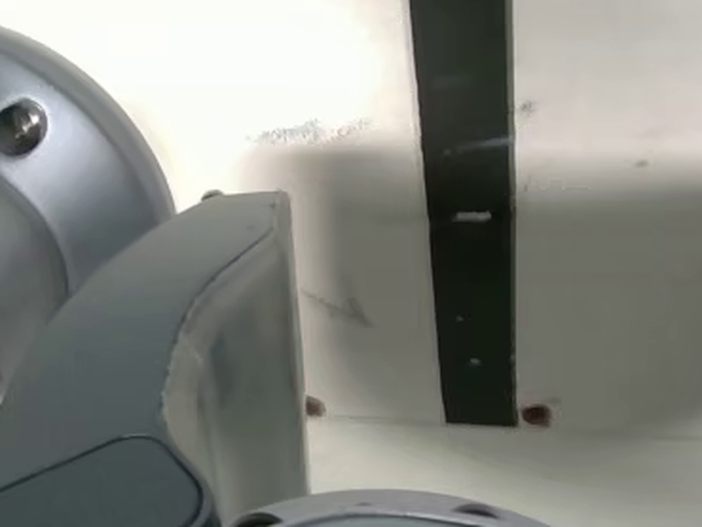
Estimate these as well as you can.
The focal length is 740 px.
Point [260, 109] — depth, in centimetres? Round it. Just the number. 17
What depth would a depth sensor at the camera report for point [477, 344], in centimetres? Round it. Just the number. 20
Guess how far point [592, 516] is from the lens. (in centimetres) Round it. Just the number. 23
What depth does the camera see point [689, 317] at, in centimetres? Round it. Just the number. 18
What is the distance between point [416, 207] and point [329, 228], measured point to point, in centimetres? Round it. Just the number. 2
How far is point [329, 228] from me, looking through this camera, in centimetres? Round it. Just the number. 18
i need the depth for point [587, 406]
(in centimetres) Round it. Just the number. 20
Let me know the depth of point [416, 207]. (in centimetres) Round it. Just the number. 18
